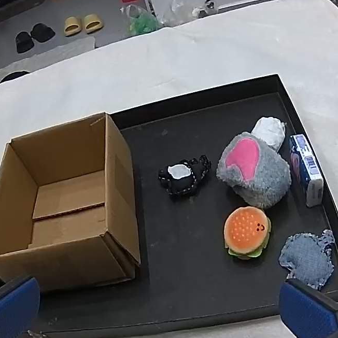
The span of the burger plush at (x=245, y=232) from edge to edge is 2.0 in.
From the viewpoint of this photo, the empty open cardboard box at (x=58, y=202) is 20.7 in away.
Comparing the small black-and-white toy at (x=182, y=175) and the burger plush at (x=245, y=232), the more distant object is the small black-and-white toy.
